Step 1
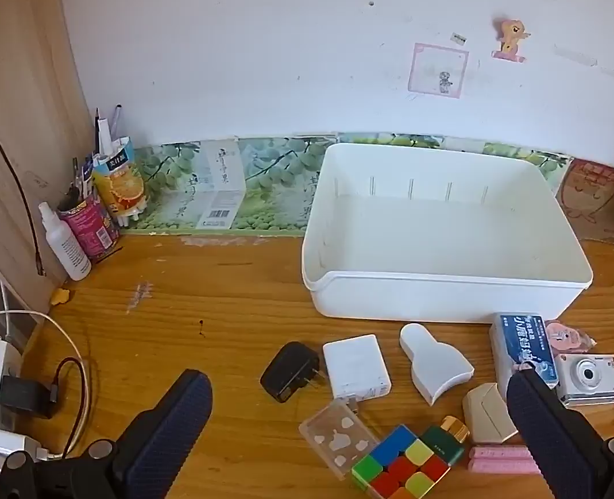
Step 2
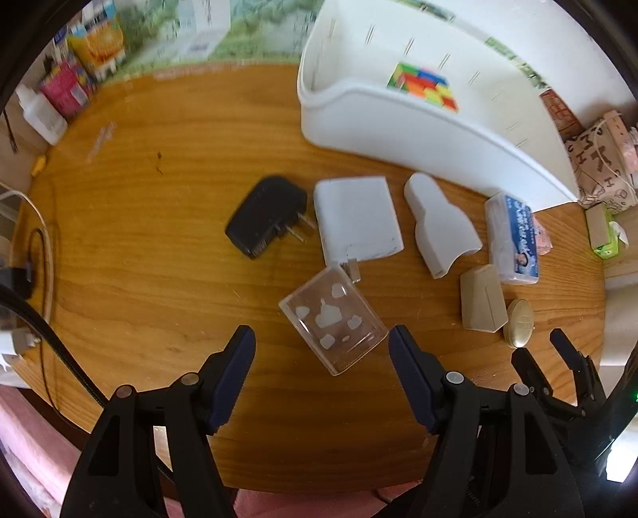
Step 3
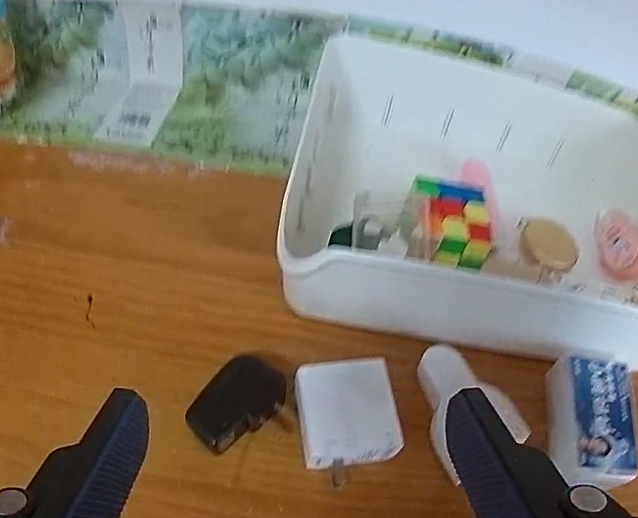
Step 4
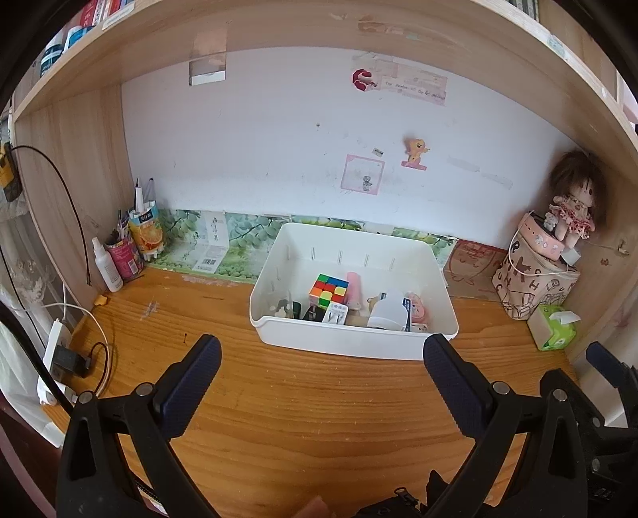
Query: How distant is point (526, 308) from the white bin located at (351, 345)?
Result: 43.9 centimeters
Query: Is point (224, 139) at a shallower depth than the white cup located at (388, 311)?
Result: No
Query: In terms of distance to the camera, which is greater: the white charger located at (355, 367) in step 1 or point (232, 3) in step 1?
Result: Point (232, 3) in step 1
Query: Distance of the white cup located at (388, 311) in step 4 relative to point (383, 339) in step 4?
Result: 4.2 centimeters
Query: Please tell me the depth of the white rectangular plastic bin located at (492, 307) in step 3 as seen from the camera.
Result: 29.8 centimeters
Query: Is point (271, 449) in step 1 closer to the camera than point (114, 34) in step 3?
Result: Yes
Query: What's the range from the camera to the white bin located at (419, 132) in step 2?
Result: 14.6 centimeters
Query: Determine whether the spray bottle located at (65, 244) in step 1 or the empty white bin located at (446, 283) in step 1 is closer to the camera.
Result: The empty white bin
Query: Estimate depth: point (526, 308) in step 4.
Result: 41.1 centimeters
